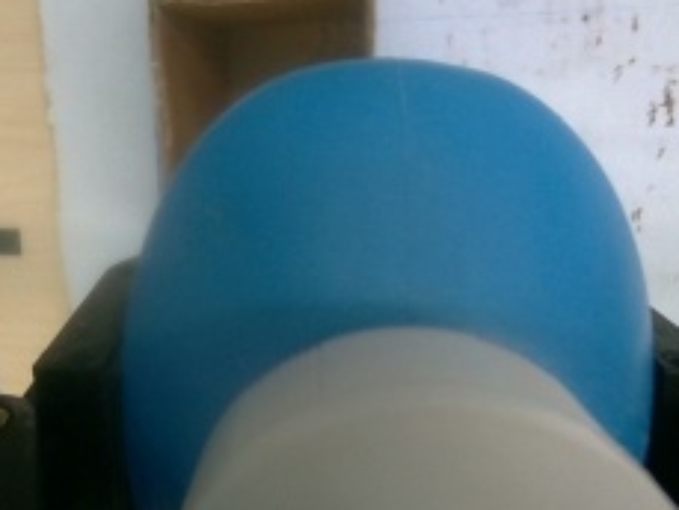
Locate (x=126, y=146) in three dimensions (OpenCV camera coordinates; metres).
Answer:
(-0.158, -0.080, 0.463)

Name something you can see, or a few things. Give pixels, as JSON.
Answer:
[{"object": "blue bottle", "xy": [383, 283]}]

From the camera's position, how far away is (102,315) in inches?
3.39

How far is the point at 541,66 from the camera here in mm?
441

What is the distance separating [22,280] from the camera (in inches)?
19.69

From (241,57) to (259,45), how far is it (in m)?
0.015

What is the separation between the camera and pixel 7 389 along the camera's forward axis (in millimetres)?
523

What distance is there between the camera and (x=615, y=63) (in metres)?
0.440

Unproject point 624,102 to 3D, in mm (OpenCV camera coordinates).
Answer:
(189, -102, 446)

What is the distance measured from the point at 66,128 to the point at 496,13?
0.314 meters

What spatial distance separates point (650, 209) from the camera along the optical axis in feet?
1.516

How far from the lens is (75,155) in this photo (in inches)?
18.36

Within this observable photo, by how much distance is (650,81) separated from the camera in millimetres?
442

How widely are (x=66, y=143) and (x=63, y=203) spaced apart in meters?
0.045

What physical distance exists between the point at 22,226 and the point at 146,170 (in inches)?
4.63
